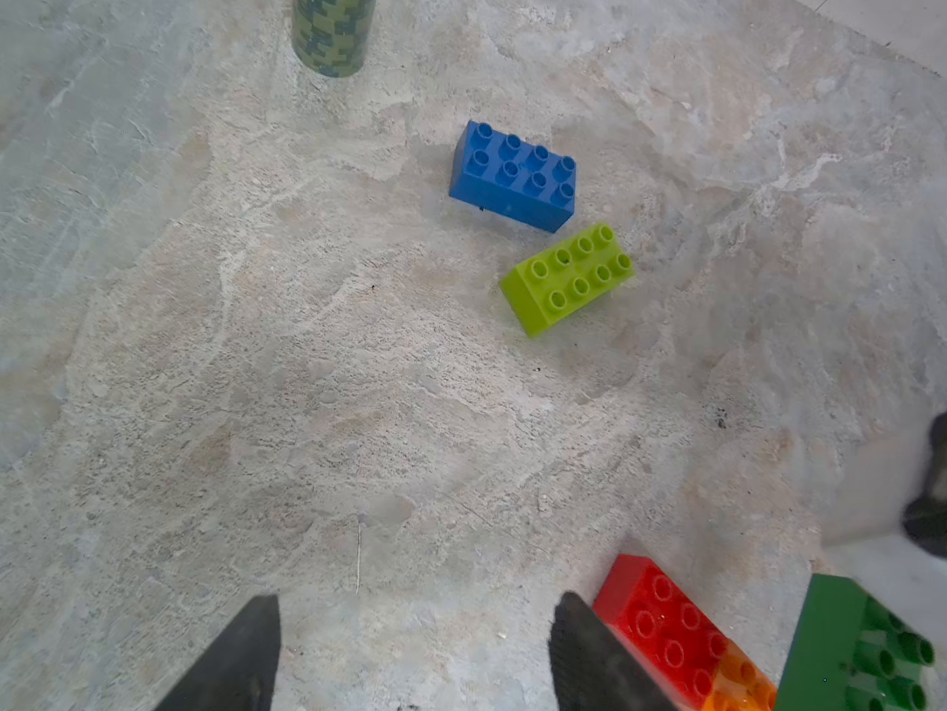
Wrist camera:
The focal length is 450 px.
to reach the blue brick at 509,176 the gripper should move how much each direction in its frame
Answer in cm.
4.5 centimetres right, 5.8 centimetres up, 17.1 centimetres forward
